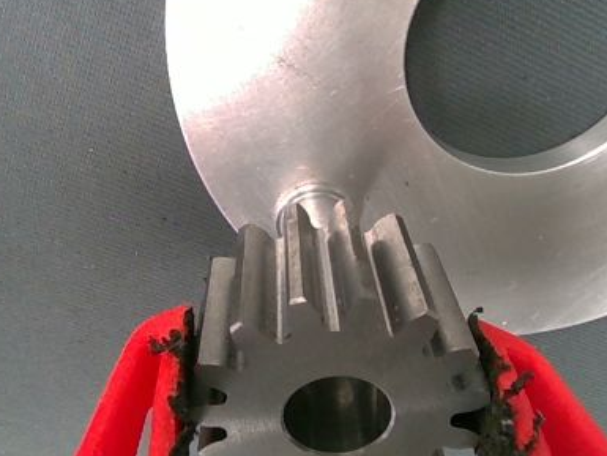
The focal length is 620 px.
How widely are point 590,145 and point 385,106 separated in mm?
46

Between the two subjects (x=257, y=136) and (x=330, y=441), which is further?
(x=257, y=136)

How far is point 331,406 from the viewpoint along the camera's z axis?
94 millimetres

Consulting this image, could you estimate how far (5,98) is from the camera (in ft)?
0.393

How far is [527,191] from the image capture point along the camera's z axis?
0.133 metres

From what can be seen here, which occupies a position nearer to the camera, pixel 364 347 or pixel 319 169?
pixel 364 347

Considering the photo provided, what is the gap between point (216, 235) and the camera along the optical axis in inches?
5.50

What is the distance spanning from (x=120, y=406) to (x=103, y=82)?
71 mm

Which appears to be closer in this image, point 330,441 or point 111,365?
point 330,441

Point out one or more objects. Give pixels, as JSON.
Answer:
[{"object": "gear", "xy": [336, 384]}]

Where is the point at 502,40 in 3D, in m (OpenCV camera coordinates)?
(0.039, -0.037, 0.121)

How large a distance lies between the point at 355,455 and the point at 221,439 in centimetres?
1.9

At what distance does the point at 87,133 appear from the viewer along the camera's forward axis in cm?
12.5

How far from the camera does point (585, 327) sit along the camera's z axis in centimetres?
16.2

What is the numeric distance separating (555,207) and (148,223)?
89mm

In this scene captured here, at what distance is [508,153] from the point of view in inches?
5.26

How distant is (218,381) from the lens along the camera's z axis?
0.268 ft

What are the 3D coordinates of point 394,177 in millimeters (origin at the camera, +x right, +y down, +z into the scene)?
(19, -11, 128)
